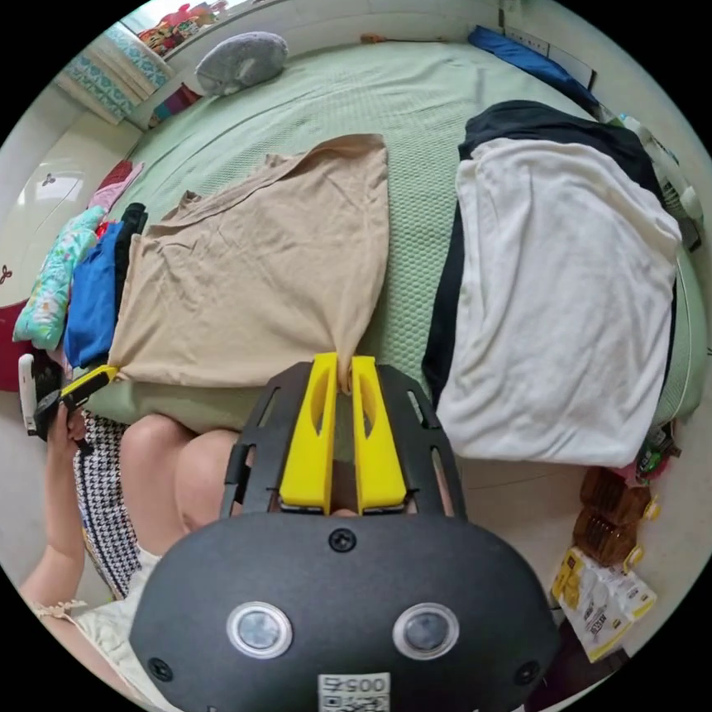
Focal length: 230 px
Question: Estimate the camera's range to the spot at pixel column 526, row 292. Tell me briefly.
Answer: The camera sees the spot at pixel column 526, row 292 at a depth of 15.0cm.

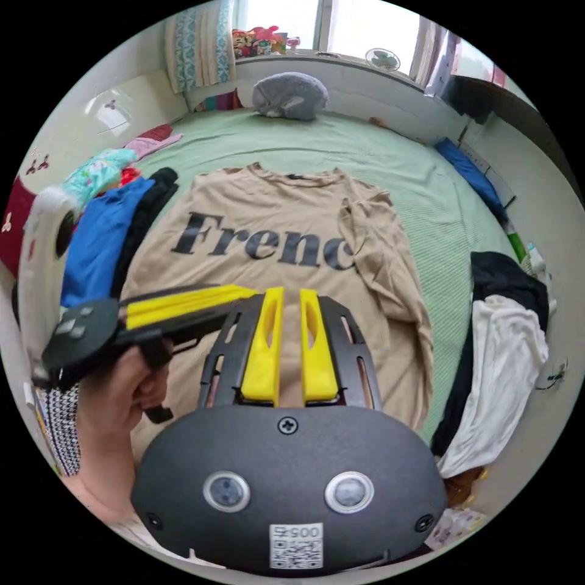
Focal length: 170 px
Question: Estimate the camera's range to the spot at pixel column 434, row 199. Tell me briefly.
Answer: The camera sees the spot at pixel column 434, row 199 at a depth of 35.6cm.

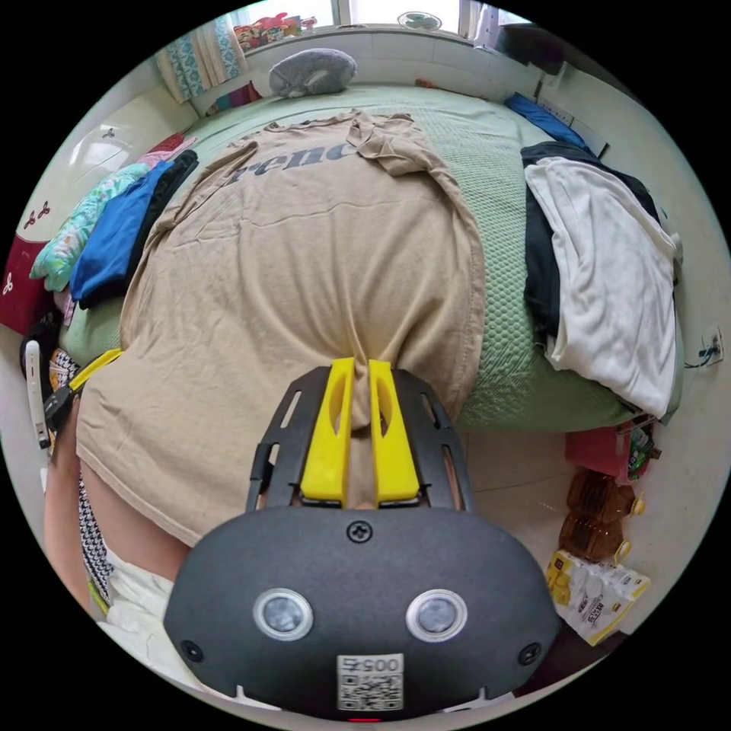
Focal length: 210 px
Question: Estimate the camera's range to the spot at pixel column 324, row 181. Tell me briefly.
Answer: The camera sees the spot at pixel column 324, row 181 at a depth of 20.7cm.

